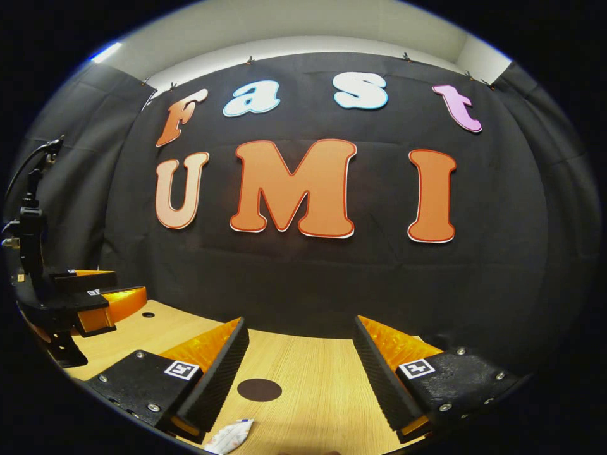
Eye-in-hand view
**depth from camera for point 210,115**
62.4 centimeters

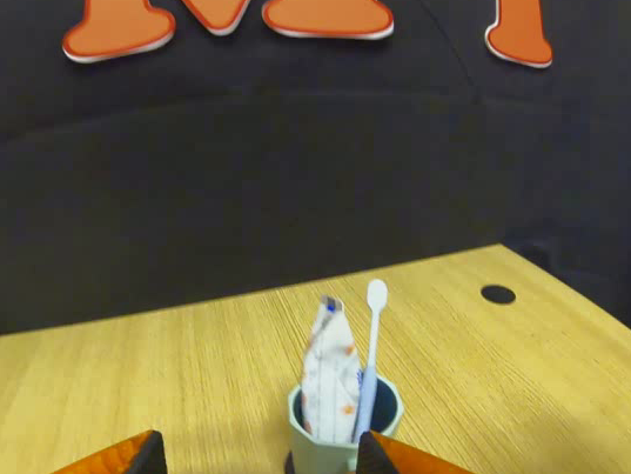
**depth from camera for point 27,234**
38.4 centimeters

